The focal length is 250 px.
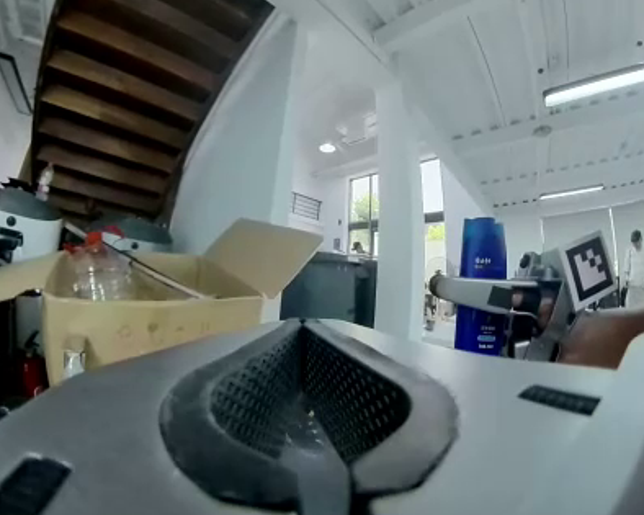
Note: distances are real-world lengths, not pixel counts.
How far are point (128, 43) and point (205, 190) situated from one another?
3.822 ft

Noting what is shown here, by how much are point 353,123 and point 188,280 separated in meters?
5.35

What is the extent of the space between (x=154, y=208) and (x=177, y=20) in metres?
1.72

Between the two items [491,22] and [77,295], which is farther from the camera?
[491,22]

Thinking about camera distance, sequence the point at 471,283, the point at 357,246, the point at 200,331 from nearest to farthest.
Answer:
the point at 471,283 < the point at 200,331 < the point at 357,246

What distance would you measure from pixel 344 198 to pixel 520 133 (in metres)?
5.74

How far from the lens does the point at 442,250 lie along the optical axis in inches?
248.58

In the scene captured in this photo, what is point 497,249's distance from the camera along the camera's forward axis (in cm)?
25.7

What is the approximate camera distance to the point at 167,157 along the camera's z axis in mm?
1758

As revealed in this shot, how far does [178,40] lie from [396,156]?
1678mm

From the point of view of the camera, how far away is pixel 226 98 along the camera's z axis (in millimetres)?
1678

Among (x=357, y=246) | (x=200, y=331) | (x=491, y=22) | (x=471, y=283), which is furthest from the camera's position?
(x=357, y=246)

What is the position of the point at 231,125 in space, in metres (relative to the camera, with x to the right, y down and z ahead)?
(-0.638, -0.915, 1.485)

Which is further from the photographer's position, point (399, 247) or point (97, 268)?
point (399, 247)

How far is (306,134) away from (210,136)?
4.52m

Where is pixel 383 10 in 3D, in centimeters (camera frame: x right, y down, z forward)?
(47.5, -163.7, 114.0)

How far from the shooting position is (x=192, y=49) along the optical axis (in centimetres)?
111.9

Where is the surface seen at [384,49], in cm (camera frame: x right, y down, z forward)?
(49.0, -143.4, 133.7)

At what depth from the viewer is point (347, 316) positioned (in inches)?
57.99

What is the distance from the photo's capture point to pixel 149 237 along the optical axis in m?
1.29

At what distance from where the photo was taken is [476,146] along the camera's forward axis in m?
2.62

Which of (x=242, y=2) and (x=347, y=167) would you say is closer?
(x=242, y=2)

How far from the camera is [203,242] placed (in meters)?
1.51
